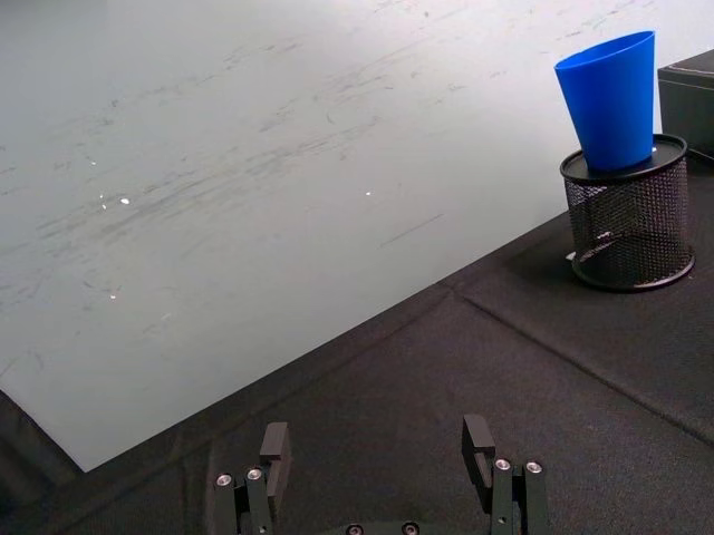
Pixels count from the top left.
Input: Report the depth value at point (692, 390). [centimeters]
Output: It's about 25.4 centimeters away.
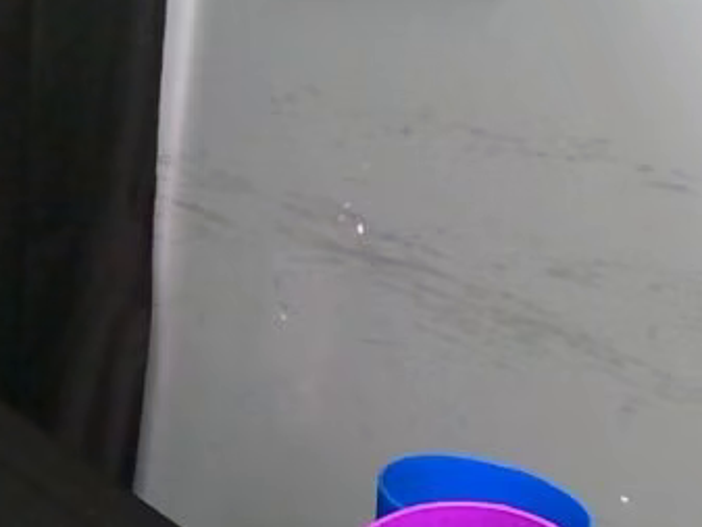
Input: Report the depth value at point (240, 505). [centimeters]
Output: It's about 94.2 centimeters away.
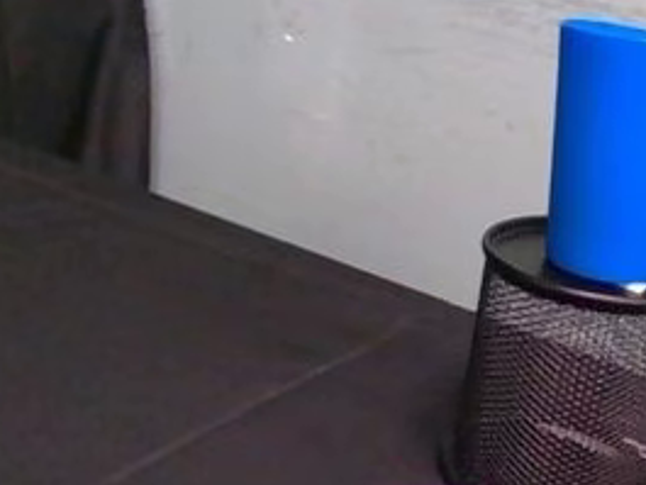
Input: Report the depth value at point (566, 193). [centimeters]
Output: It's about 33.3 centimeters away.
